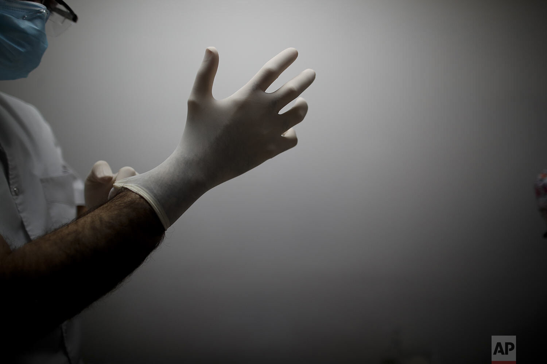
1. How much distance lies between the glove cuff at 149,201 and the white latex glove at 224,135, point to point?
111 mm
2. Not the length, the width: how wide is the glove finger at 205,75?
20 mm
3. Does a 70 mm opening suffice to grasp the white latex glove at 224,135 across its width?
no
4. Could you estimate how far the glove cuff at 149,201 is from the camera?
314 mm
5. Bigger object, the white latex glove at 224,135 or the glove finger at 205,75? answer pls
the white latex glove
